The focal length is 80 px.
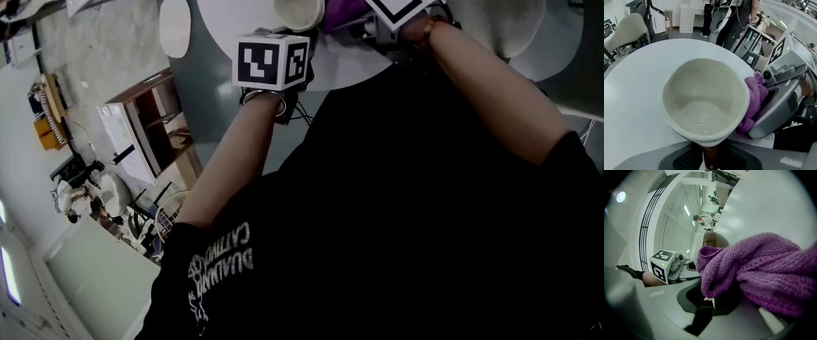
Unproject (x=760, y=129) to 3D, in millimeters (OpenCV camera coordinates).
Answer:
(59, 48, 72)

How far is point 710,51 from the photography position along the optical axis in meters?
0.287

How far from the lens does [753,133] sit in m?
0.074

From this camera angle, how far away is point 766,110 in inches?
3.00

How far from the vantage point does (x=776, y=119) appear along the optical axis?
68mm

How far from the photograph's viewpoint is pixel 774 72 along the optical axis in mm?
134

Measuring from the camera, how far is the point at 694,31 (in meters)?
2.391

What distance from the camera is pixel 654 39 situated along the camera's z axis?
55.44 inches

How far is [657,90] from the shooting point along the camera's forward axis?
0.154m

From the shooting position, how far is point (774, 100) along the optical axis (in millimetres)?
79
